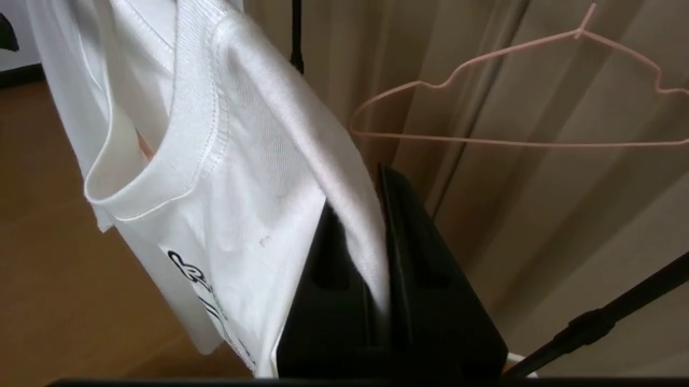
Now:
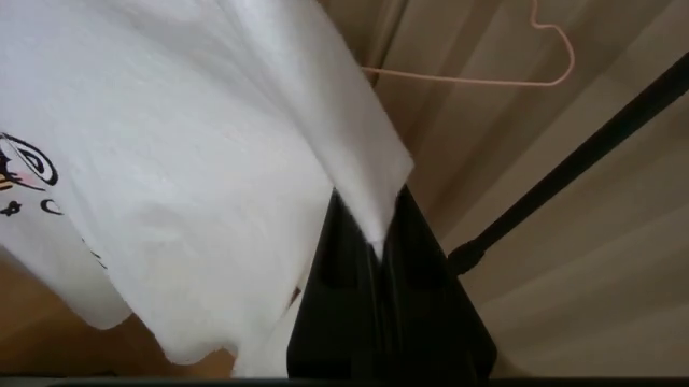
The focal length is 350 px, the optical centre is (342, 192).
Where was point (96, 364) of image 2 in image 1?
out of view
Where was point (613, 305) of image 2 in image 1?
out of view
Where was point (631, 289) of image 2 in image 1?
out of view
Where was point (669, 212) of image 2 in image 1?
out of view
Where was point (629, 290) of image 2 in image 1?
out of view
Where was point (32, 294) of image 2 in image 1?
[160, 327]
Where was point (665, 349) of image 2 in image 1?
out of view
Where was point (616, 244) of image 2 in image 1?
out of view
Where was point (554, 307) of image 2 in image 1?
out of view
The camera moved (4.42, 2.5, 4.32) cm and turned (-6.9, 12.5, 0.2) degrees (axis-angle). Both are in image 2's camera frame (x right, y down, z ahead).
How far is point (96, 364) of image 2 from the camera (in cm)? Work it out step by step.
Match in image 1: out of view, so can't triangulate
Estimated depth ~ 89.1 cm
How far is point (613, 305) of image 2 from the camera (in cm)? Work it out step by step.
Match in image 1: out of view, so can't triangulate
Estimated depth ~ 71.3 cm
